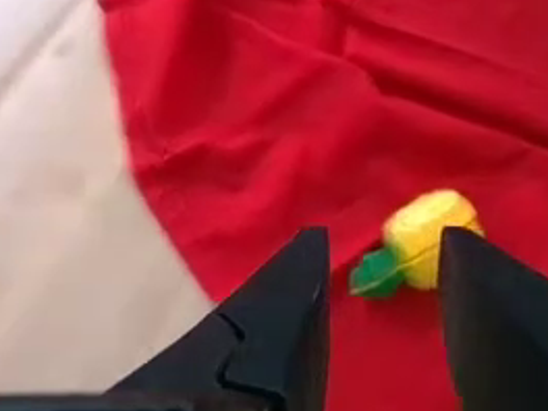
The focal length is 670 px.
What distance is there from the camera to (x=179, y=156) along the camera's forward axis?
1.348 feet

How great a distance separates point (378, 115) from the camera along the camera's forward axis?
0.411m

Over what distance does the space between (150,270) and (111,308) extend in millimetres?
29

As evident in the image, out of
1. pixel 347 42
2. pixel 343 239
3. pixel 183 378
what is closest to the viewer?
pixel 183 378

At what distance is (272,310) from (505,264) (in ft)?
0.110

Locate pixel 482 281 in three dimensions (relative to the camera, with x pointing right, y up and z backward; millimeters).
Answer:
(26, -9, -84)

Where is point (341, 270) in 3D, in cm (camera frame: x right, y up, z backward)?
(4.0, -3.8, -39.7)

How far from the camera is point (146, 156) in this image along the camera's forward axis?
1.351 ft

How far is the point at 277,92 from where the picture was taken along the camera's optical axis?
42.4 centimetres

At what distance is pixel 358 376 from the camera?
0.384 metres

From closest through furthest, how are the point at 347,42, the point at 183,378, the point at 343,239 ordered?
the point at 183,378, the point at 343,239, the point at 347,42

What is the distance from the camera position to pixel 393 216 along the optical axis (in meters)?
0.388

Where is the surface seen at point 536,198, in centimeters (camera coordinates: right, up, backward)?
(16.6, 0.4, -41.3)

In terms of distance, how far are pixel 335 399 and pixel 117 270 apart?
0.143 meters

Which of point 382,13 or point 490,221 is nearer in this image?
point 490,221

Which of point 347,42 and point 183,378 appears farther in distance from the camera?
point 347,42

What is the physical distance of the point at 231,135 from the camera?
418 millimetres

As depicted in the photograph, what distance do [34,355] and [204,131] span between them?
15.7cm

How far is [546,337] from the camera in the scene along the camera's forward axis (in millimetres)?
69

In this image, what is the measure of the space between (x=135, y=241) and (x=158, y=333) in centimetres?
5.4

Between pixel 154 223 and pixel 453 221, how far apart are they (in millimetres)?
174

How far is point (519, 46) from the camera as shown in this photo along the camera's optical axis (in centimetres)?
44.8
